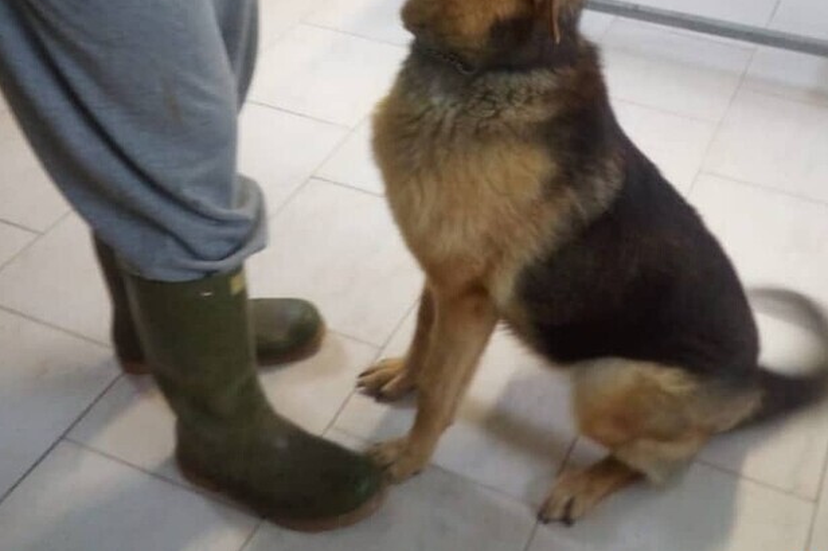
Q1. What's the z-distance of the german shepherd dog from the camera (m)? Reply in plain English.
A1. The camera sees the german shepherd dog at a depth of 1.80m.

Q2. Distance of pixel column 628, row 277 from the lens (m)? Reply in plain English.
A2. Pixel column 628, row 277 lies at roughly 1.82m from the camera.

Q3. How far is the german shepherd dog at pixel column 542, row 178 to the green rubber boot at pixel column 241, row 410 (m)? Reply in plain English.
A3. The straight-line distance between the german shepherd dog at pixel column 542, row 178 and the green rubber boot at pixel column 241, row 410 is 0.46m.

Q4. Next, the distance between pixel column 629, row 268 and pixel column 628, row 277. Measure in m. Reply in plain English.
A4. Measured in 3D, the distance from pixel column 629, row 268 to pixel column 628, row 277 is 0.01m.

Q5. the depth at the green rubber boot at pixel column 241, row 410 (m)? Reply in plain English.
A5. The distance from the camera to the green rubber boot at pixel column 241, row 410 is 1.86m.

